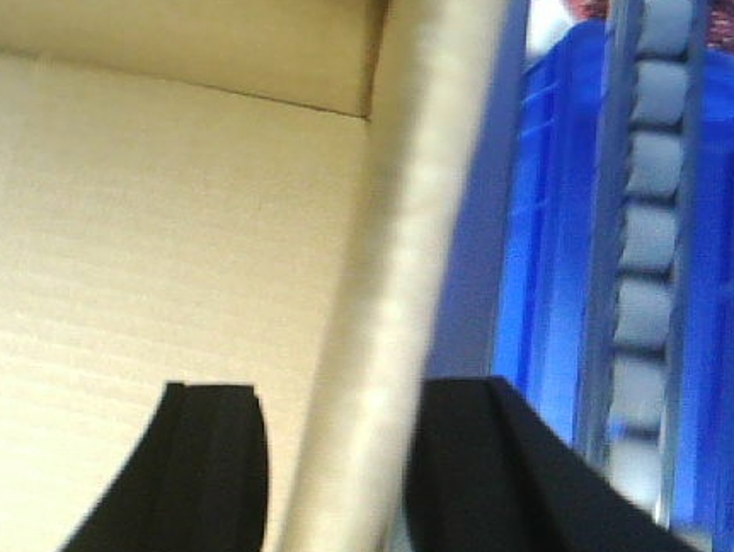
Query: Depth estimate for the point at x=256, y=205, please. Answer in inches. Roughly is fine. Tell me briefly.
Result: Measured from the camera, the point at x=256, y=205 is 12 inches away.
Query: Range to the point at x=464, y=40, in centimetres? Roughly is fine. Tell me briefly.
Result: The camera is separated from the point at x=464, y=40 by 9 centimetres.
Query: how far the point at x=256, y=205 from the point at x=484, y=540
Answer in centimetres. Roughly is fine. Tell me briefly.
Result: The distance of the point at x=256, y=205 from the point at x=484, y=540 is about 23 centimetres.
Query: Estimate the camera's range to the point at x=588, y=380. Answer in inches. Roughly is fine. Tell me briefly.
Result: Looking through the camera, the point at x=588, y=380 is about 15 inches away.
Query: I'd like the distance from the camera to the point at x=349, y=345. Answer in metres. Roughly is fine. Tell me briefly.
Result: In this image, the depth of the point at x=349, y=345 is roughly 0.09 metres.
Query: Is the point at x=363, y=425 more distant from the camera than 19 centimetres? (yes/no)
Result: no
